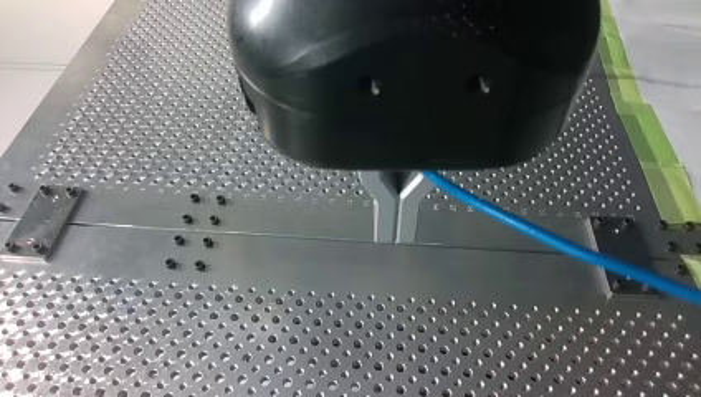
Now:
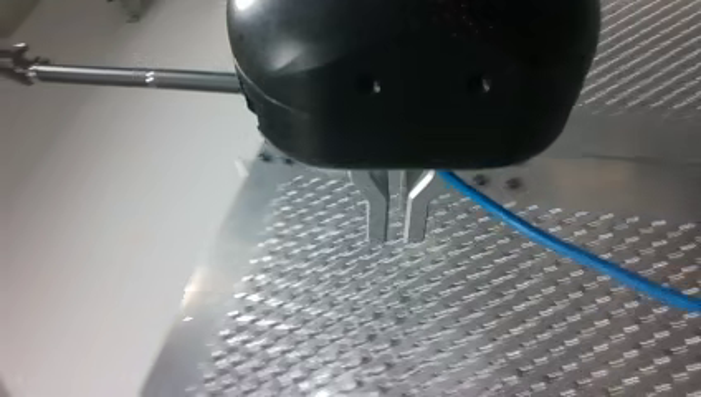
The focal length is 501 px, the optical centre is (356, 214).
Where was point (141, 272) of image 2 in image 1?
out of view
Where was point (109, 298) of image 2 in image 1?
out of view
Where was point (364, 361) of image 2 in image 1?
out of view
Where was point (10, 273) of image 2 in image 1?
out of view
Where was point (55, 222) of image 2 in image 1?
out of view
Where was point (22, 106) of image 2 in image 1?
out of view
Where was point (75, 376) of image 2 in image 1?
out of view
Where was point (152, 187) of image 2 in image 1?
out of view
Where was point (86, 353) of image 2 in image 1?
out of view
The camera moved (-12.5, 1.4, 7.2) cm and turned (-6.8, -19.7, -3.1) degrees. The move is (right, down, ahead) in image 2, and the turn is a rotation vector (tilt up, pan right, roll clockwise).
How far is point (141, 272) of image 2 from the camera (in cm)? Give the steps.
Same point in image 1: out of view, so can't triangulate
Depth ≈ 139.6 cm
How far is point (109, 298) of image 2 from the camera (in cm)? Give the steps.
Same point in image 1: out of view, so can't triangulate
Depth ≈ 137.1 cm
